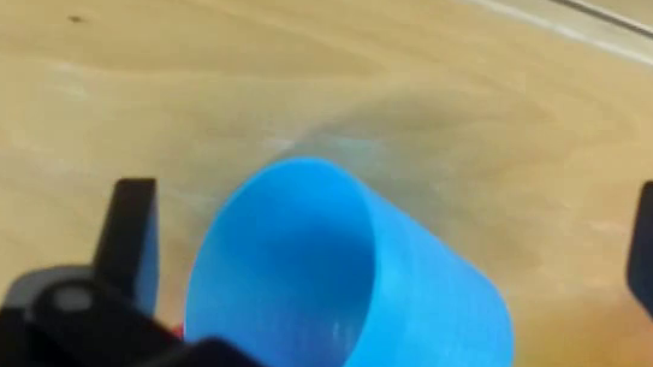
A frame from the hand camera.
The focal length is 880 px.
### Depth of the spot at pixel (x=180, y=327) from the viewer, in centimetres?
31.2 centimetres

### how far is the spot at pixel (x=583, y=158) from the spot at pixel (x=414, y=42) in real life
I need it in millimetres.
85 millimetres

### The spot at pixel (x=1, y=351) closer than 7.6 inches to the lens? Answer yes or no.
yes

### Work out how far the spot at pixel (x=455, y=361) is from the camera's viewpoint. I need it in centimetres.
23.3 centimetres

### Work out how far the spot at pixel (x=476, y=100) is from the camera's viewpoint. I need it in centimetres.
28.1 centimetres

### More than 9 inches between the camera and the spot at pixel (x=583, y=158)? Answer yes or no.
yes

